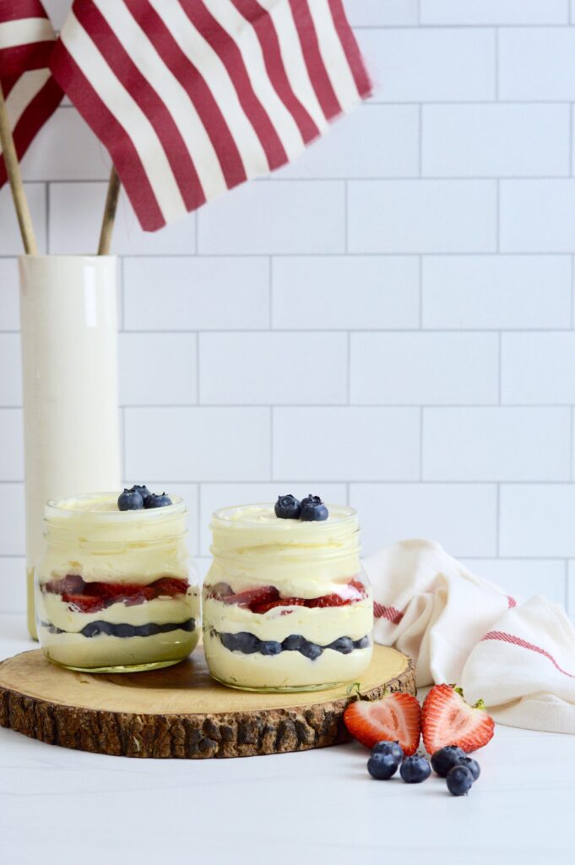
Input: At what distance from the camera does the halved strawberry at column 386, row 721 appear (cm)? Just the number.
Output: 74.9
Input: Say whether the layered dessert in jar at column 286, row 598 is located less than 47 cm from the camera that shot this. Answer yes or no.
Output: No
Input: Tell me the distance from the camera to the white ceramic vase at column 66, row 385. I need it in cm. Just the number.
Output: 93.9
